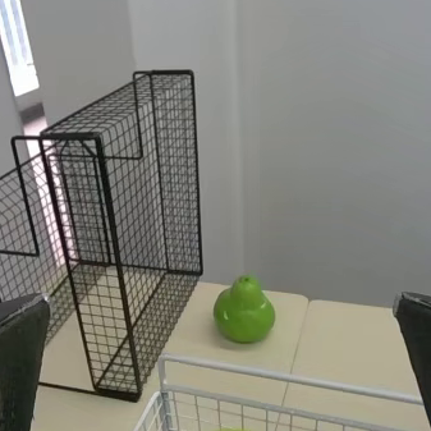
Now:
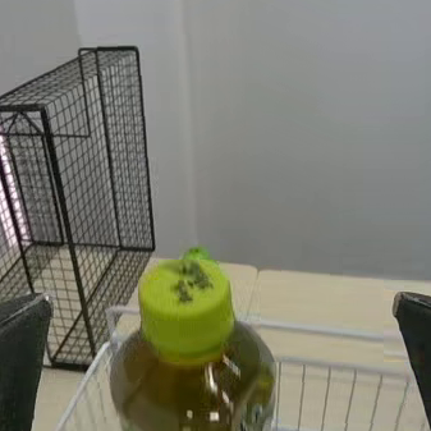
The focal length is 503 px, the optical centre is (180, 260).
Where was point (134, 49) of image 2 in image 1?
[189, 72]
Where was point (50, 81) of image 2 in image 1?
[105, 106]
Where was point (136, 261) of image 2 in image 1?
[183, 285]
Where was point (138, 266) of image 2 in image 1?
[185, 291]
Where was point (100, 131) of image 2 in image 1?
[153, 156]
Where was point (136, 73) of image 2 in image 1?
[190, 97]
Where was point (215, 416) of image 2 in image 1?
moved
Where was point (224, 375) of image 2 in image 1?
moved
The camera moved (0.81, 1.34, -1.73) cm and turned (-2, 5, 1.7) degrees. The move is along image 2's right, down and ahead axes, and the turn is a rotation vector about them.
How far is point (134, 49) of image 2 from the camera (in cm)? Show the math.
In image 1: (189, 72)
Lens distortion: small
With the camera's turn undone = (189, 72) rotated by (2, -5, -1.7) degrees = (139, 52)
Disparity in x = 139 − 134 = 5 px, too small to triangulate
Depth by eye ≈ 63.0 cm
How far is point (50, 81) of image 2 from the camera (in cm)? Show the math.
In image 1: (105, 106)
Lens distortion: small
With the camera's turn undone = (105, 106) rotated by (2, -5, -1.7) degrees = (53, 87)
Disparity in y = 87 − 81 = 6 px, too small to triangulate
Depth by eye ≈ 51.5 cm
